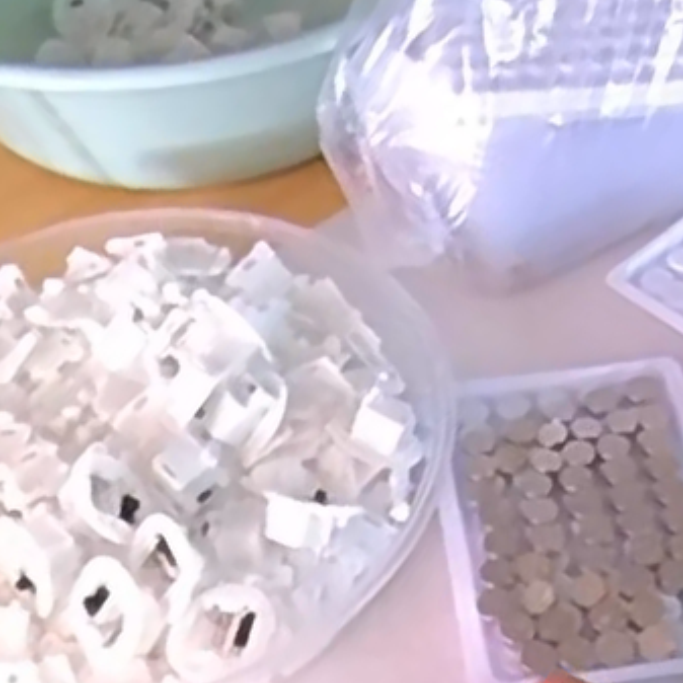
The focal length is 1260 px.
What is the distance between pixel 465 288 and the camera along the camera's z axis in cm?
50.7

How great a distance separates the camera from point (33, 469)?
423mm

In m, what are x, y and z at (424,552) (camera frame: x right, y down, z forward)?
(0.028, 0.072, 0.424)

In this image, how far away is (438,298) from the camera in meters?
0.50

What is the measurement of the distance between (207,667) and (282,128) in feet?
0.82

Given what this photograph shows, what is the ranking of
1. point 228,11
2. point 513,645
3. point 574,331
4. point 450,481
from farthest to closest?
point 228,11
point 574,331
point 450,481
point 513,645

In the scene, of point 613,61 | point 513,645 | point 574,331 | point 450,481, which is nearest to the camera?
point 513,645

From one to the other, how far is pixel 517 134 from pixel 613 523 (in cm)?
15.0

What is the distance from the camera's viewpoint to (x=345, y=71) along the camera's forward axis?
0.50 meters

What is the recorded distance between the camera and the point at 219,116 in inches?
21.24

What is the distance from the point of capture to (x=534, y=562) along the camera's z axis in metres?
0.40

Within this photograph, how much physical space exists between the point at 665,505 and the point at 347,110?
0.20 metres

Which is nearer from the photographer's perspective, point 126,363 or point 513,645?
point 513,645

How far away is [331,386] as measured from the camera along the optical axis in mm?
447

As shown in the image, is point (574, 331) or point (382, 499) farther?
point (574, 331)

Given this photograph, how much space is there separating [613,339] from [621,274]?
0.06 m

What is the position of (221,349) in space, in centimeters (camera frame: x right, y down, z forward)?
(-4.1, 0.3, 43.9)

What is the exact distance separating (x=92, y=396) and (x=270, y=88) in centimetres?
15.4

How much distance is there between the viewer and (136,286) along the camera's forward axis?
0.48m

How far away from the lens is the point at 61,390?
466 mm

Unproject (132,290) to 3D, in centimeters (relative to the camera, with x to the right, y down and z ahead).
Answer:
(-7.9, -1.9, 48.3)

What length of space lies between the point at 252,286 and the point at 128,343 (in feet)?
0.17

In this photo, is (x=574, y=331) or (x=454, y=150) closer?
(x=454, y=150)
